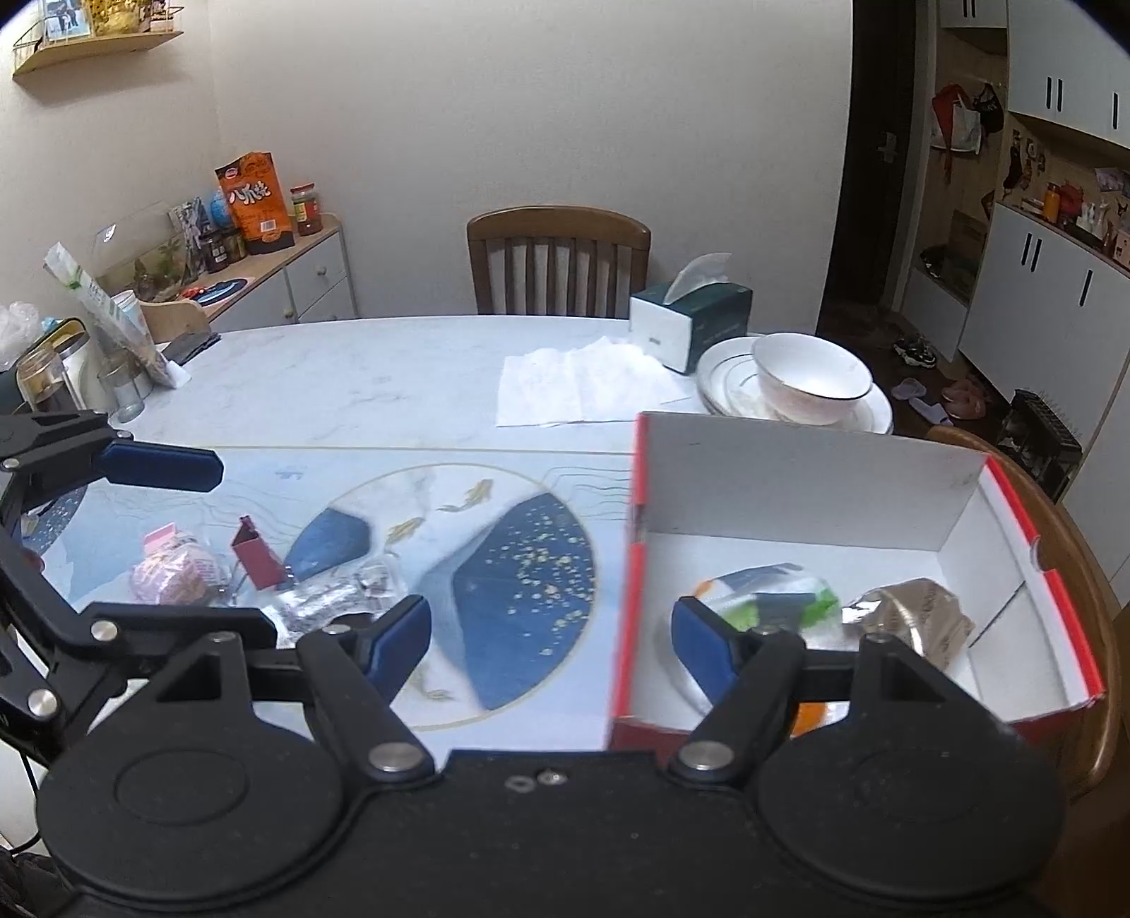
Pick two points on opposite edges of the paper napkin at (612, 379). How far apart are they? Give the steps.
Actual size ≈ 20.0 cm
Edge pixels: (499, 384), (680, 377)
Size in pixels = √((680 − 499)² + (384 − 377)²) = 181 px
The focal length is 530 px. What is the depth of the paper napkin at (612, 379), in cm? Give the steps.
Depth = focal length × actual size ÷ size in pixels = 530 × 20.0 ÷ 181 = 58.6 cm
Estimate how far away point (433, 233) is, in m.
1.214
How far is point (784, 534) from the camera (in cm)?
37.4
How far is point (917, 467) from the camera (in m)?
0.314
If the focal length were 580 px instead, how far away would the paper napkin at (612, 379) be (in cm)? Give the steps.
Depth = focal length × actual size ÷ size in pixels = 580 × 20.0 ÷ 181 = 64.1 cm
